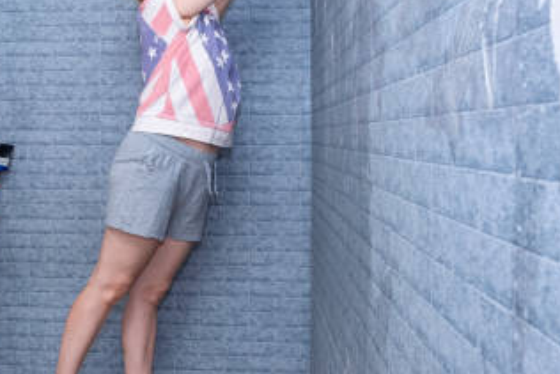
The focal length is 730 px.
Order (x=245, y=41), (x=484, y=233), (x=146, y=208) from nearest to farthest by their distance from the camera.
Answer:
(x=484, y=233) < (x=146, y=208) < (x=245, y=41)

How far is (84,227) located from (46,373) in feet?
1.66

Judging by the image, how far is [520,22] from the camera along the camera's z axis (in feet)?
1.76

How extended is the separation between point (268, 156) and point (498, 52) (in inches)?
71.6

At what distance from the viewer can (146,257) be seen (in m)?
1.99

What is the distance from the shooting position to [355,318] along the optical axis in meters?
1.36

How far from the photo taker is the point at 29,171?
2363 millimetres

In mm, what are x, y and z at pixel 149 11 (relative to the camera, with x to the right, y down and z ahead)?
(-351, -474, 1928)

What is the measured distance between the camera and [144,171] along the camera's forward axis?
190 centimetres

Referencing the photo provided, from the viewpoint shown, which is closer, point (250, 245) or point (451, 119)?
point (451, 119)

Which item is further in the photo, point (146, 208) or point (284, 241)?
point (284, 241)

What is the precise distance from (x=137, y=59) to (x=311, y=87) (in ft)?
1.89

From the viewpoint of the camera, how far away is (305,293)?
2415 millimetres

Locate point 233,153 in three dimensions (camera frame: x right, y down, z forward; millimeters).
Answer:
(-155, -110, 2382)

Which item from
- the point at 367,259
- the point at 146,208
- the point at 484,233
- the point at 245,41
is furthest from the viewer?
the point at 245,41

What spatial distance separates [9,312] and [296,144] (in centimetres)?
111

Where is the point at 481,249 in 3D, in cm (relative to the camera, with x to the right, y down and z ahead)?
(17, 5, 65)

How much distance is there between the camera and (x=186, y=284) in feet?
7.84

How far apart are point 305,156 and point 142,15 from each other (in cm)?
73

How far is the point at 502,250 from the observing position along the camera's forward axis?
0.59 metres

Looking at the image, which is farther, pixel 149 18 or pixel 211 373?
pixel 211 373

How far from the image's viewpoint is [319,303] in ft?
6.75

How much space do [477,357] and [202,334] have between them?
6.03 ft
